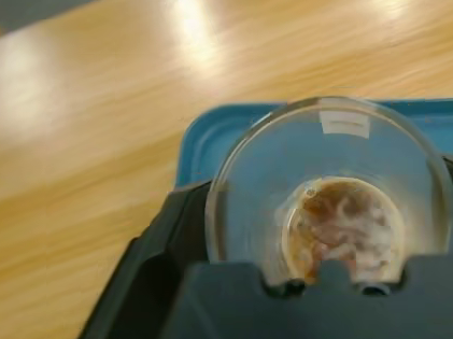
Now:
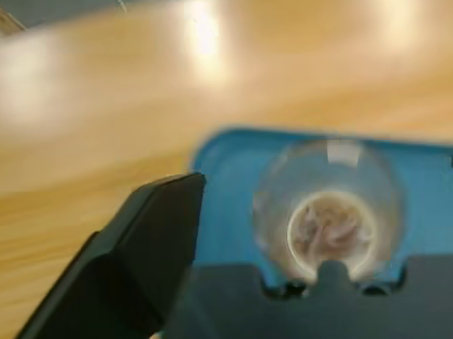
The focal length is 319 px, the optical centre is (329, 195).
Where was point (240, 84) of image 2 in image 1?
[231, 60]
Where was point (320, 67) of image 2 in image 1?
[313, 34]
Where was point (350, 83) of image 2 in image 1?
[346, 48]
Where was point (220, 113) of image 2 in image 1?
[212, 93]
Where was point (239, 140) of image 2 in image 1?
[235, 119]
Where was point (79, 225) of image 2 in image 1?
[81, 221]
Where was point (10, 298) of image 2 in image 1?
[21, 300]
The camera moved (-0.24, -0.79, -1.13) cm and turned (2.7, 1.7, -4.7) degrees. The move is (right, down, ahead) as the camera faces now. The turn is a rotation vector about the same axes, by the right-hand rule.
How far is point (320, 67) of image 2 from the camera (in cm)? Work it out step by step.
In image 1: (313, 34)
Lens distortion: small
With the camera's turn undone = (313, 34) rotated by (-2.7, -1.7, 4.7) degrees = (316, 51)
Parallax in y = 51 - 67 = -16 px
Pixels from centre = 51 - 195 = -144 px
Depth = (focal length × move down - pixels from centre × move ahead) / parallax = (319 × (-0.79) - (-144) × (-1.13)) / (-16) = (-252.01 - 162.72) / (-16) = -414.73 / (-16) = 25.9 cm
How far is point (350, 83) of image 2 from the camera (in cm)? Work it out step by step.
In image 1: (346, 48)
Lens distortion: small
With the camera's turn undone = (346, 48) rotated by (-2.7, -1.7, 4.7) degrees = (347, 68)
Parallax in y = 68 - 83 = -15 px
Pixels from centre = 68 - 195 = -127 px
Depth = (focal length × move down - pixels from centre × move ahead) / parallax = (319 × (-0.79) - (-127) × (-1.13)) / (-15) = (-252.01 - 143.51) / (-15) = -395.52 / (-15) = 26.4 cm
